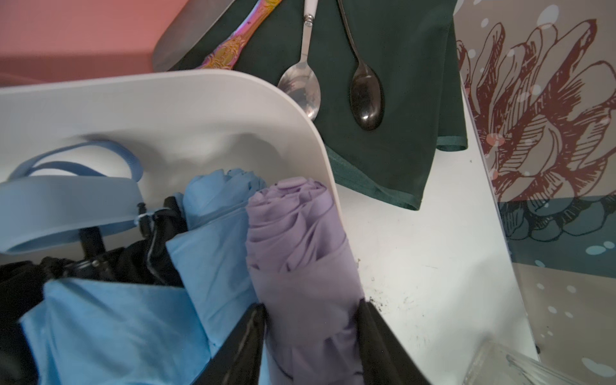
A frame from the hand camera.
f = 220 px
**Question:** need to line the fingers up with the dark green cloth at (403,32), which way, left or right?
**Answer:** right

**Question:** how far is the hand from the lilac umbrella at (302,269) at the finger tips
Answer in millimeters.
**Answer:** 24

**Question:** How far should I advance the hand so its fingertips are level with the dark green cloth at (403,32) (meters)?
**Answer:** 0.198

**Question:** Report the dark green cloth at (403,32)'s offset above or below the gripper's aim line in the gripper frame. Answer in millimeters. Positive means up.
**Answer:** 123

